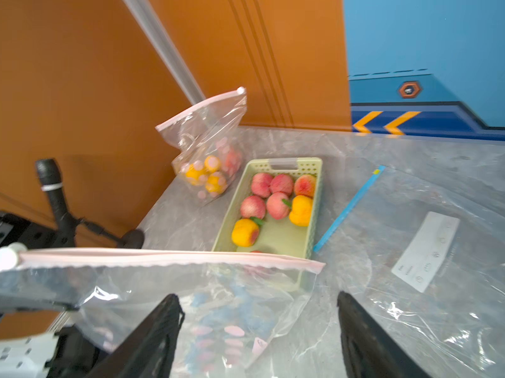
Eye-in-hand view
Operator: Turn this photo upside down. Is the gripper then to the left or right of the white slider?
Robot: Left.
Operator: Which side of the image, left or right, is farther from the white slider?
Robot: Right.
